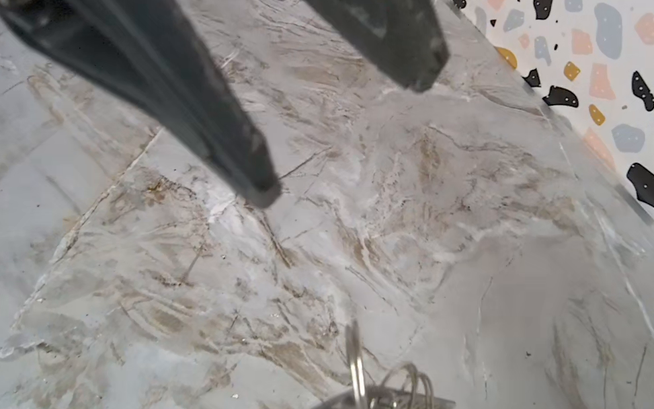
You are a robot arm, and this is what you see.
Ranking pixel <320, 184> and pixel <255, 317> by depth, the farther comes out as pixel <320, 184>.
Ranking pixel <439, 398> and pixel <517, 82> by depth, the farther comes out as pixel <517, 82>.
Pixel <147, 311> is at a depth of 34.8cm.
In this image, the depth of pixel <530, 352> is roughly 36.0cm.
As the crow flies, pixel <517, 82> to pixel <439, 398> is 42.6cm.
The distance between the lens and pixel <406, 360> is 34.6cm.
